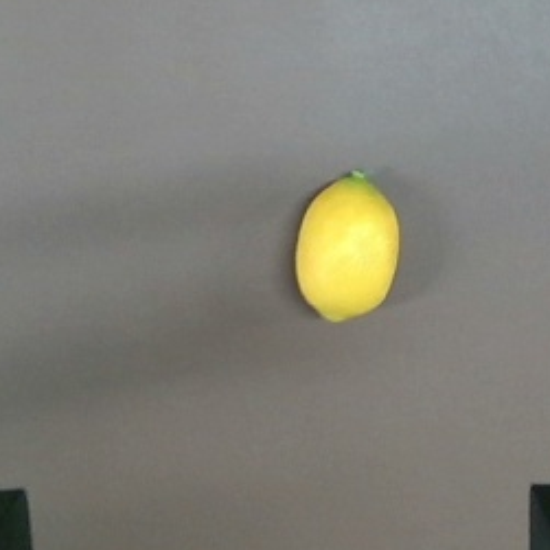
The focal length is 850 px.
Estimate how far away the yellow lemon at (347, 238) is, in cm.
51.5
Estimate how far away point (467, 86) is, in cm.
54.2
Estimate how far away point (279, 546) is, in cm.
57.5
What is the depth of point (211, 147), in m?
0.546
